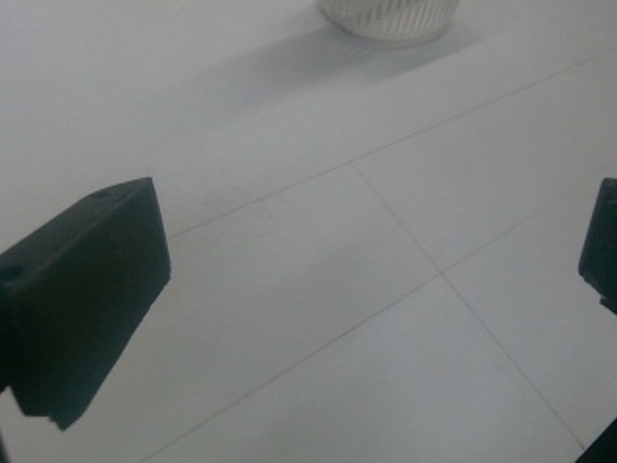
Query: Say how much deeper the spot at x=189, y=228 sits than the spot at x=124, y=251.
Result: 160 mm.
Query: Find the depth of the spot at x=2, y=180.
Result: 243 mm.
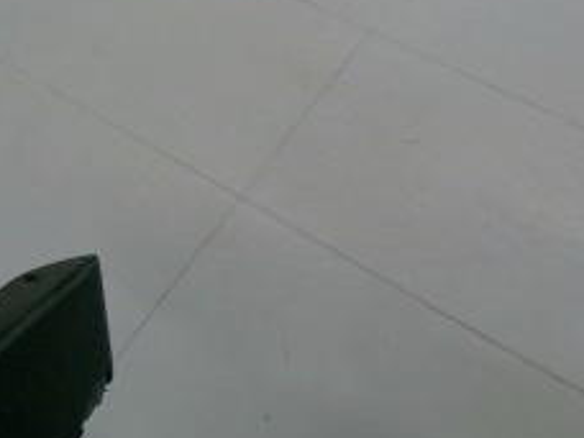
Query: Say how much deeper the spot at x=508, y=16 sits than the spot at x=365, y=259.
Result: 43 mm.
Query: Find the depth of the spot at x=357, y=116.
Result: 217 mm.
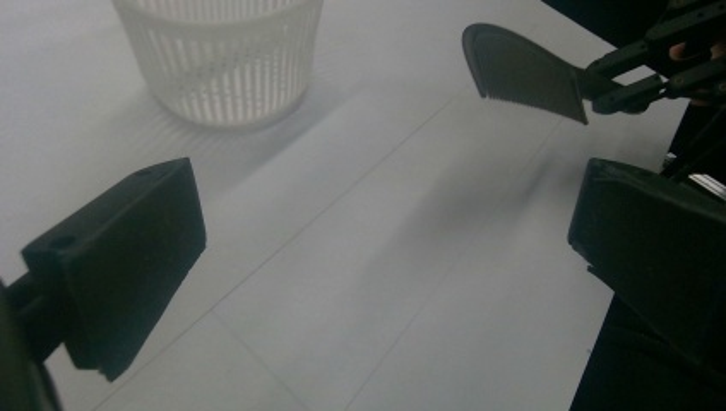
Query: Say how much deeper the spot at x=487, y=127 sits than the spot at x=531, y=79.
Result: 136 mm.
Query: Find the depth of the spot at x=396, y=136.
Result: 312 mm.
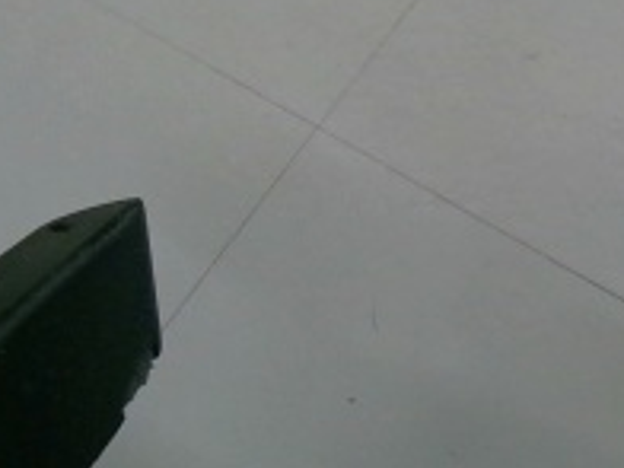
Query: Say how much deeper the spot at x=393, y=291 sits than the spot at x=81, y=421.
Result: 105 mm.
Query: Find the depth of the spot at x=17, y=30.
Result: 233 mm.
